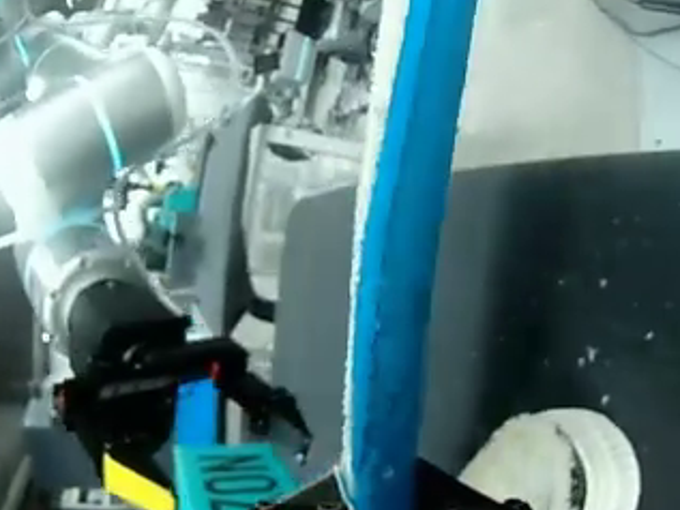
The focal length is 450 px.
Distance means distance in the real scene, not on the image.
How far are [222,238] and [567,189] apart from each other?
1250mm

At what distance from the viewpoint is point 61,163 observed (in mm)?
290

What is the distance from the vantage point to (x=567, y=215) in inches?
8.94

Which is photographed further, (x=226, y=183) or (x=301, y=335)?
(x=226, y=183)

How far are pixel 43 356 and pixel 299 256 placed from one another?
645.3 centimetres

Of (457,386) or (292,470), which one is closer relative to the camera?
(457,386)

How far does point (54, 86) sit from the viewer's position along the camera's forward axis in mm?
283

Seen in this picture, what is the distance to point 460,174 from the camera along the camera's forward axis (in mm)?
325

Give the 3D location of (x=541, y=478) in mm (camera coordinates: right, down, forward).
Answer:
(84, 94, 160)

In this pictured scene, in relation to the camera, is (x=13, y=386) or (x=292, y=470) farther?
(x=13, y=386)

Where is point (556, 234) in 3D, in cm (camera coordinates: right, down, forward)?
(12.0, -1.4, 23.3)

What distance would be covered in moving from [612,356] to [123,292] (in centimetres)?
30.6

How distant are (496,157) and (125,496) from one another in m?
1.38

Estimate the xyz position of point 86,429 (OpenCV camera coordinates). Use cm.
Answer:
(-13.9, 8.8, 20.3)

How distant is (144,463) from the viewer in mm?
175

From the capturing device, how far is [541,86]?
119.5 cm

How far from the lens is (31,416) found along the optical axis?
1462 mm

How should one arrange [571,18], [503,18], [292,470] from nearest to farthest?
[292,470], [571,18], [503,18]

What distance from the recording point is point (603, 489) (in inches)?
6.04

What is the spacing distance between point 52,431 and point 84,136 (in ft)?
5.57

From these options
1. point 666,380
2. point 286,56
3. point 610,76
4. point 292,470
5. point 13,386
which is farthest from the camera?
point 13,386

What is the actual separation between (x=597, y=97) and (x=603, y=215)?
1031 mm

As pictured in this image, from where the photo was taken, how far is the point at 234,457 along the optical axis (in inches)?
24.19
